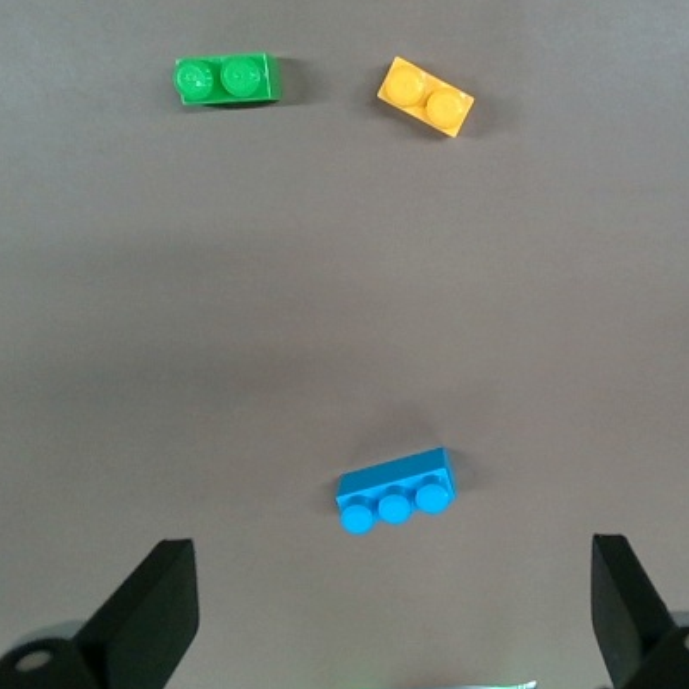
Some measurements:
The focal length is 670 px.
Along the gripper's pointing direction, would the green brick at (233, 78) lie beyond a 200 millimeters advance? Yes
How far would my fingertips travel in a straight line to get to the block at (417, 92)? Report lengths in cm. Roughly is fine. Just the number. 36
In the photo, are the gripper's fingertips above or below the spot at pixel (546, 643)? Above
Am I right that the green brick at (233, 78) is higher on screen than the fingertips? Yes
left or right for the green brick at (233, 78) left
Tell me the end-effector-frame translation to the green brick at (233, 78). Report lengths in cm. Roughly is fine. left 13, then up 18, then forward 30
